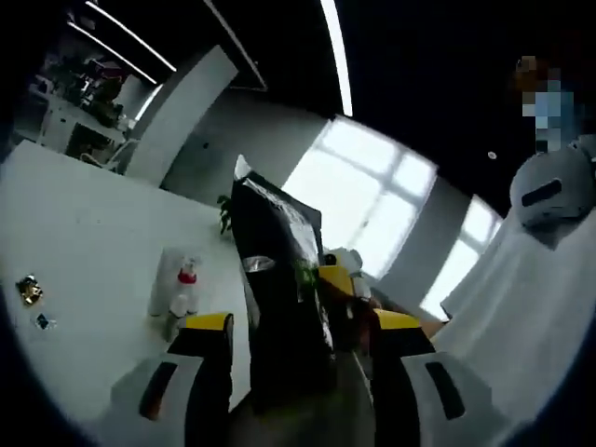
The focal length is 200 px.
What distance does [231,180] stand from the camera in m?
2.936

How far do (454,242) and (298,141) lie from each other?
2.694 m

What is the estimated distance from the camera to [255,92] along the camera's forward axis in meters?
3.087

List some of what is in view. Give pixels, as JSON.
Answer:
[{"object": "black pouch", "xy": [279, 279]}, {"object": "white bench", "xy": [84, 242]}]

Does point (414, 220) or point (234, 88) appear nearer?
point (414, 220)

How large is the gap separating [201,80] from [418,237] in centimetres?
375.3

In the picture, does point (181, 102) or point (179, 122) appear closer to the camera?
point (181, 102)

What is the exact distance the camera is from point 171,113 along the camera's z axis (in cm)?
202.0

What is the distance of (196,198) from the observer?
3.049 meters

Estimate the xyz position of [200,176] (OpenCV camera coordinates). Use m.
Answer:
(-1.779, -0.825, 3.074)

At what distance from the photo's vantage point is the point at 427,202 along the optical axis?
7.333ft

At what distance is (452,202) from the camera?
2145 millimetres

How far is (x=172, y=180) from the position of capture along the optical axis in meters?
3.213

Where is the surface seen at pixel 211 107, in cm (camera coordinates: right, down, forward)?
(-187.4, -240.6, 327.6)

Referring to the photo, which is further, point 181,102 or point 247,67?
point 247,67

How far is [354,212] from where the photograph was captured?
2.506 m

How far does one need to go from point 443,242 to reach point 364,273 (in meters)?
1.181

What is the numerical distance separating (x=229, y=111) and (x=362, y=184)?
2.797 m
